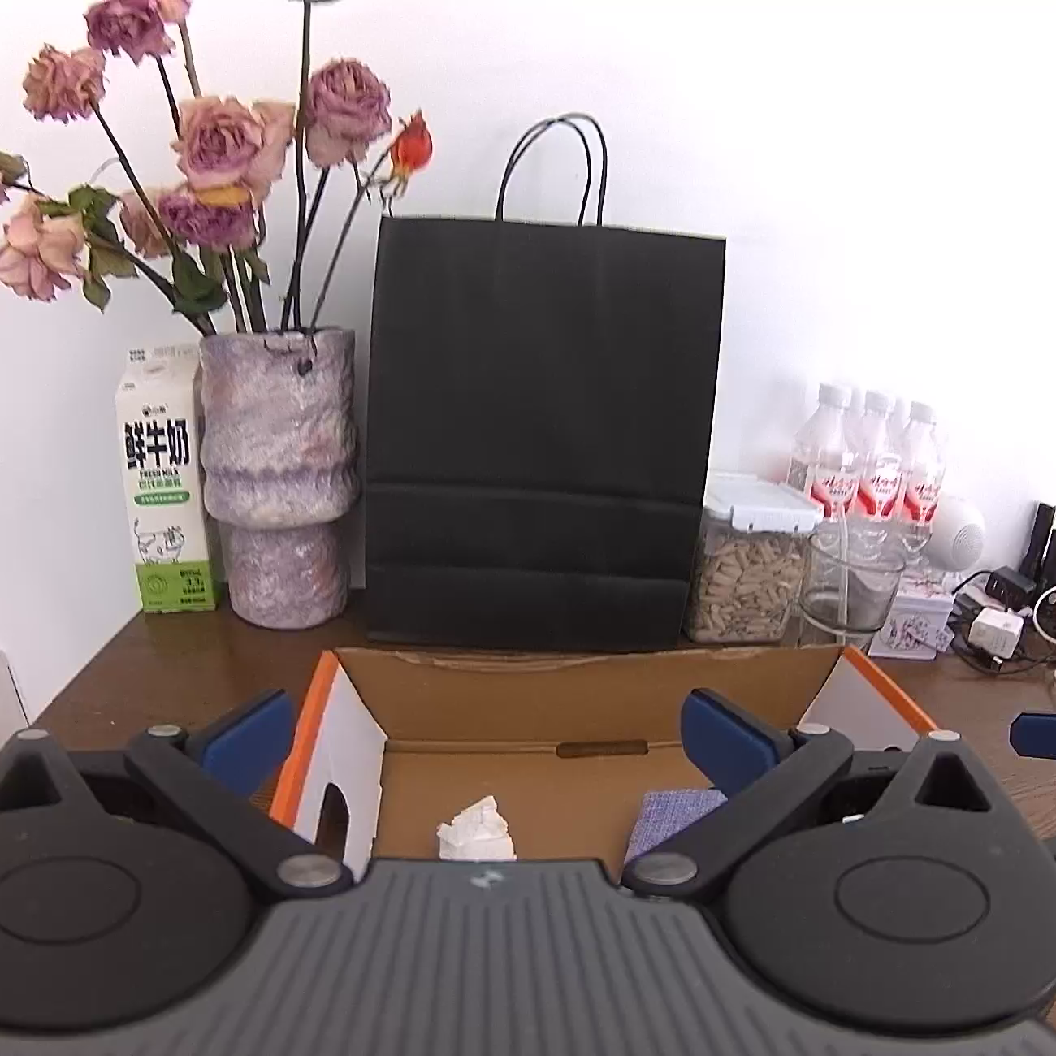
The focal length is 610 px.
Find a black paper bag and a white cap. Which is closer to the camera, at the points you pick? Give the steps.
Black paper bag: at (541, 375), depth ≈ 42.2 cm
White cap: at (829, 394), depth ≈ 48.6 cm
Compare the depths: 42.2 < 48.6
Closer to the camera: black paper bag
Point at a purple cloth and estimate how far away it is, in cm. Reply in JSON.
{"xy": [667, 811], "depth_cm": 28.0}
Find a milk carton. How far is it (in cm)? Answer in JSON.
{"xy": [157, 401], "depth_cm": 43.7}
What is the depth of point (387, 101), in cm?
29.8
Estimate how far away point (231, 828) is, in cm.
6.5
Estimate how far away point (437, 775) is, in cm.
33.5
